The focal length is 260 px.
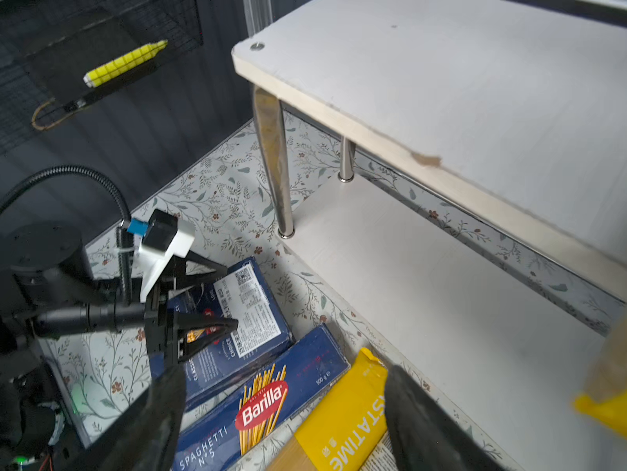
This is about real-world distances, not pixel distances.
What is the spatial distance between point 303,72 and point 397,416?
0.207 metres

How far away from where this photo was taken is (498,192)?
14.4cm

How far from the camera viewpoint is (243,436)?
1.127ft

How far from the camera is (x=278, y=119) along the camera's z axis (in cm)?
27.4

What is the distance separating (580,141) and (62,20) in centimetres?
61.2

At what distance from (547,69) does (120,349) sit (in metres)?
0.616

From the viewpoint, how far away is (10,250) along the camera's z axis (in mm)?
198

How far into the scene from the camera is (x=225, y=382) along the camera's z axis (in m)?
0.360

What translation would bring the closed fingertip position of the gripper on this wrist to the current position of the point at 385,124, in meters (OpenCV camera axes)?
(0.056, -0.114, 0.075)

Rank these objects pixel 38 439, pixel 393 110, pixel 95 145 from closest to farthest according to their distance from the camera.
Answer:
pixel 393 110
pixel 38 439
pixel 95 145

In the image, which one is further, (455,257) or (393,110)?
(455,257)

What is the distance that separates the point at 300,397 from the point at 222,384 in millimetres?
110

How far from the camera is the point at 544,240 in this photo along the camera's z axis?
0.139 meters

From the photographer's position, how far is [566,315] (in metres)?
0.399

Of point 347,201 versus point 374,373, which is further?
point 347,201

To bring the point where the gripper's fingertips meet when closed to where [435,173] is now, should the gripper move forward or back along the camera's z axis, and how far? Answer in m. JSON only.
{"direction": "forward", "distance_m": 0.062}

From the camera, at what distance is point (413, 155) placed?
0.159 metres

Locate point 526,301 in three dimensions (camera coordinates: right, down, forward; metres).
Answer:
(0.295, 0.086, 0.407)

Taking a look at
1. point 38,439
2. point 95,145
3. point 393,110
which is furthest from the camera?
point 95,145

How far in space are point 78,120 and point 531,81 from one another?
2.105ft

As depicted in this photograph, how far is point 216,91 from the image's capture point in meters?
0.633

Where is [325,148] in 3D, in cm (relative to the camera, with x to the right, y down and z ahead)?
(2.5, -20.1, 64.9)

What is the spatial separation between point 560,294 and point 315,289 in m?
0.398

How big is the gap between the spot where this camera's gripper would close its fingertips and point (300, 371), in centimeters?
31.5

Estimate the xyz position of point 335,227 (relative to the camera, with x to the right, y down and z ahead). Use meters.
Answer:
(0.034, -0.014, 0.467)

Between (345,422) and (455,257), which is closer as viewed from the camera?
(345,422)

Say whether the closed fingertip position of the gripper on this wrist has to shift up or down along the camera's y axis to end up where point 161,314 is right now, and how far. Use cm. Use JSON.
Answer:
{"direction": "down", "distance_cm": 3.6}
